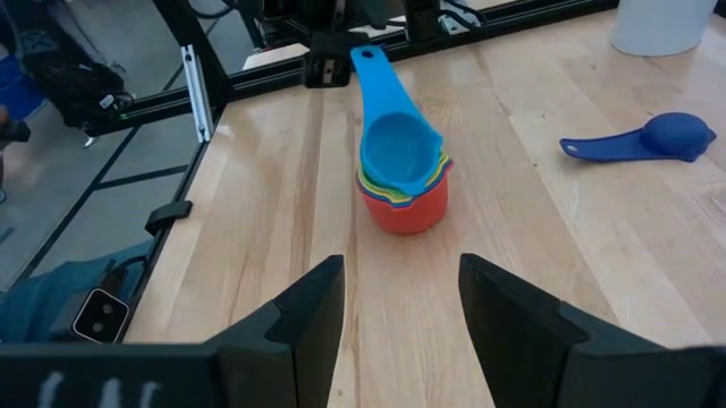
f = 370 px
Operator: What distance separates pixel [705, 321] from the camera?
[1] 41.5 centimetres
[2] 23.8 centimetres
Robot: 2
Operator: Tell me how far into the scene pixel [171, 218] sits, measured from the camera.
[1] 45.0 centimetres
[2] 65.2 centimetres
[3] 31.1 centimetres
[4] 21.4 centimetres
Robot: 1
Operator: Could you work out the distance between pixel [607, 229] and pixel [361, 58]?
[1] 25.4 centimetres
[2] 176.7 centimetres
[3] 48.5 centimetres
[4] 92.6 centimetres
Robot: 1
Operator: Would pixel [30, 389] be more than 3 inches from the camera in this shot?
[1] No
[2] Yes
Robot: 1
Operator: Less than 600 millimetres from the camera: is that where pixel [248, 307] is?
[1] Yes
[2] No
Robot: 1
